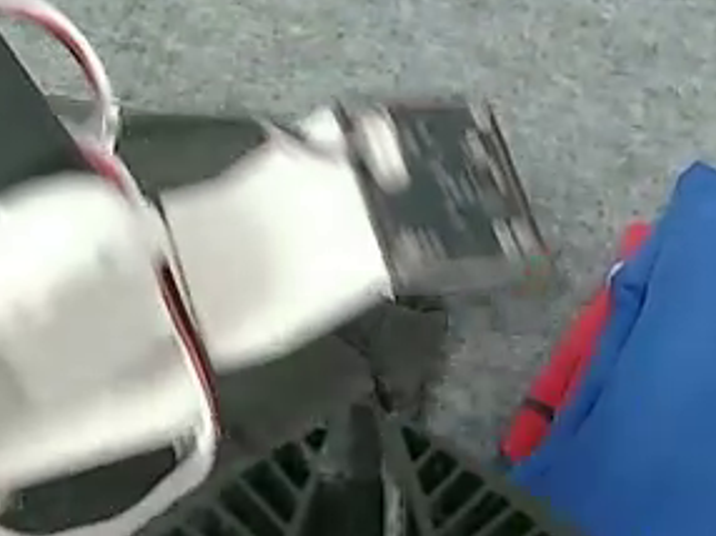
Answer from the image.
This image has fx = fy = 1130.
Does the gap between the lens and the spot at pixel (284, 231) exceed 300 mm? No
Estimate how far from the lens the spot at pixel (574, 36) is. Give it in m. Approx. 0.452 m
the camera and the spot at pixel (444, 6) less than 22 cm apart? No
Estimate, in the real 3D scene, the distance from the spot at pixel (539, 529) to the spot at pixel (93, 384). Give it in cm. Approx. 9.6 cm
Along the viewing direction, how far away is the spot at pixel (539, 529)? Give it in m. Approx. 0.104 m
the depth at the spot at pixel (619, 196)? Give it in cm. Approx. 42.2 cm
